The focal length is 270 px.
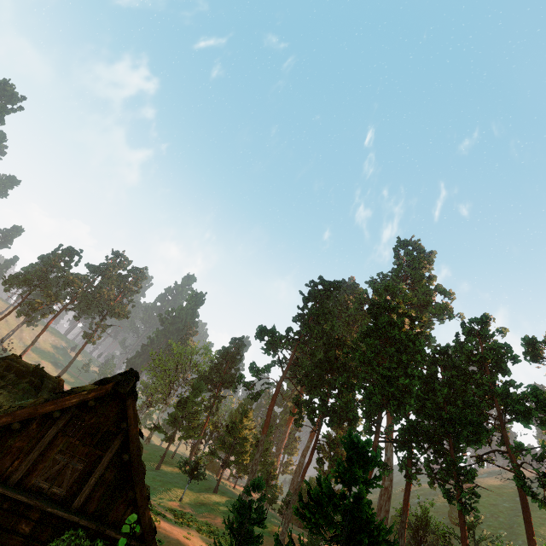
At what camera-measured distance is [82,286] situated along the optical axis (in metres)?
69.9

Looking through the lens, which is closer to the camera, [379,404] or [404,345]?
[379,404]

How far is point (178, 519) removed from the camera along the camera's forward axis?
26.4 meters

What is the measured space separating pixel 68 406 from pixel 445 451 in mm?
33680

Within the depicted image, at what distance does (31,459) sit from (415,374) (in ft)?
110

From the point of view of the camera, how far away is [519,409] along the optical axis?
81.4 ft

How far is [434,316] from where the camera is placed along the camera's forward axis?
50594 mm

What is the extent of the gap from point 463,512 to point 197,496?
29.7 metres

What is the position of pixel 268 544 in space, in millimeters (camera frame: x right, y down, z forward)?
(-483, 27978, 28109)

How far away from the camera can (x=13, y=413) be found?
8711 millimetres

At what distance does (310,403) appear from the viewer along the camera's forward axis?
116ft

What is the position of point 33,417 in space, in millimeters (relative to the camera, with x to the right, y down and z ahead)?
(-8163, 4933, 9312)

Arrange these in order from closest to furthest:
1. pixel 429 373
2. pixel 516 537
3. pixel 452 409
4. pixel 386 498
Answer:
pixel 452 409 → pixel 429 373 → pixel 386 498 → pixel 516 537

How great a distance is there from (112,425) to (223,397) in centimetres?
4894

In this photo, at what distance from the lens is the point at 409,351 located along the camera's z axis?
32438mm

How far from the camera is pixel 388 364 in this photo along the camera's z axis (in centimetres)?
3120

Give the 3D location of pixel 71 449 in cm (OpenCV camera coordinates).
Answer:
(-706, 616, 955)

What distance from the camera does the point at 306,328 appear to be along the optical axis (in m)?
40.6

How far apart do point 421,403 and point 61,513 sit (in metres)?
29.4

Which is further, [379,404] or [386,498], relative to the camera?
[386,498]

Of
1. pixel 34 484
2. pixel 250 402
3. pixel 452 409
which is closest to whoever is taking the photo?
pixel 34 484

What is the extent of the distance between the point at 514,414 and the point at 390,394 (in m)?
11.8

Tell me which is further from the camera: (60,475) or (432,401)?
(432,401)
